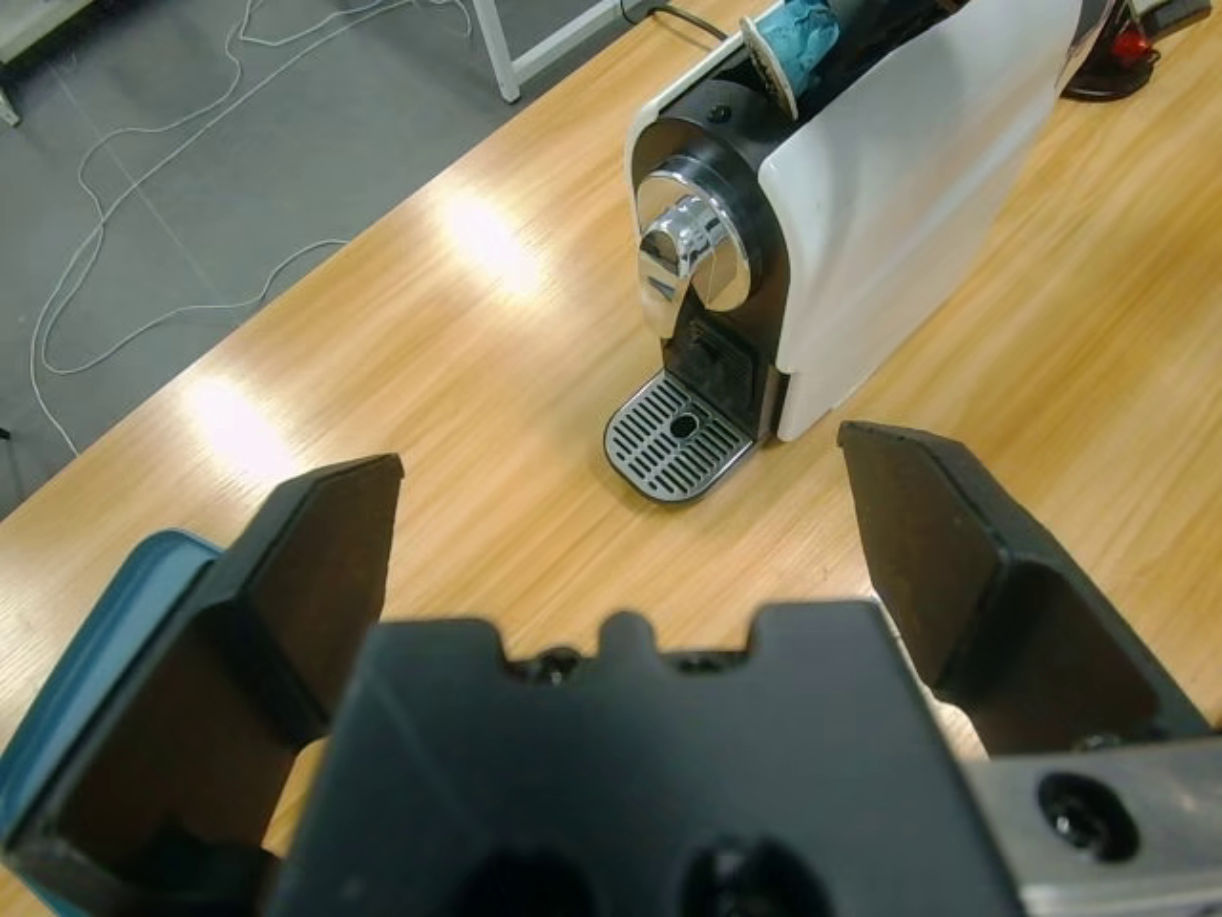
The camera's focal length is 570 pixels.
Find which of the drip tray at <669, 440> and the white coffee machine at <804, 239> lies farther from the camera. drip tray
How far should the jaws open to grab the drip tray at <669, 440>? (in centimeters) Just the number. 8.1
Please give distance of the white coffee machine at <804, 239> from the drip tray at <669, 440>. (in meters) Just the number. 0.175
